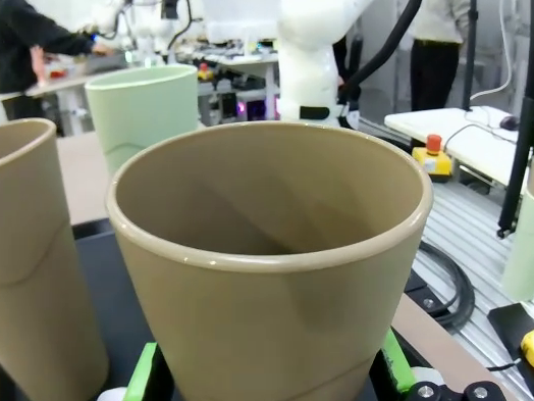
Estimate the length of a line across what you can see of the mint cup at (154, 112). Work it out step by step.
True size ≈ 7.8 cm
Opposite edges: (94, 128), (197, 101)
Size in the image = √((197 − 94)² + (128 − 101)²) = 106 px
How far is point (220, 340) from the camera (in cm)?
7.1
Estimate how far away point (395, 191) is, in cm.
9.5
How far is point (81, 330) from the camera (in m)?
0.18
